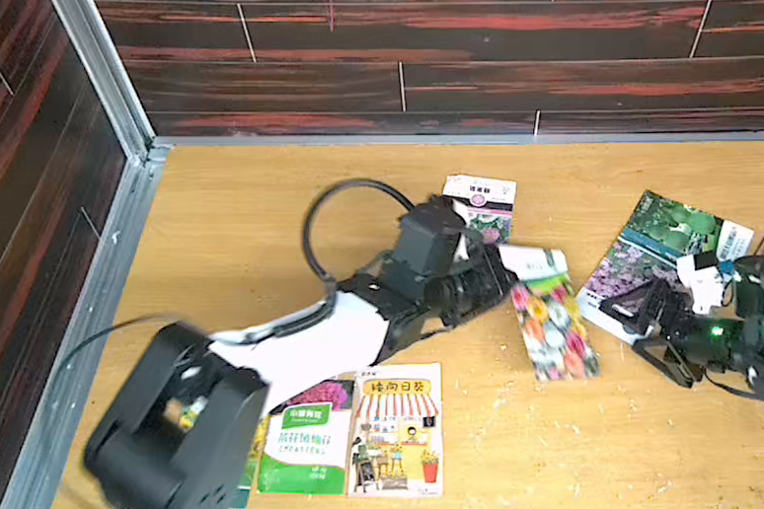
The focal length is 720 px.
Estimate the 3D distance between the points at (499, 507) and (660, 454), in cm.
21.0
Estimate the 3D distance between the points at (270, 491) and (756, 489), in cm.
57.9
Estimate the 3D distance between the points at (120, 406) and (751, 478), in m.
0.72
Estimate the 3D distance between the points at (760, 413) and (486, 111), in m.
0.61
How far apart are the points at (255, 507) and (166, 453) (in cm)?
41.7
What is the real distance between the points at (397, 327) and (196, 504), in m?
0.25
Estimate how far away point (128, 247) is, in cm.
111.1
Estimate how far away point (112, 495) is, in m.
0.49
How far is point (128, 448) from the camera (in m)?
0.49
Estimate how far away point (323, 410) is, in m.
0.93
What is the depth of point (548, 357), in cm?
87.0
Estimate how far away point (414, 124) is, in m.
1.24
